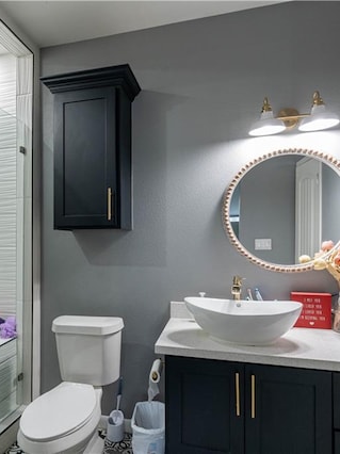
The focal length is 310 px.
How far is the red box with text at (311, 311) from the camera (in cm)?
168.8
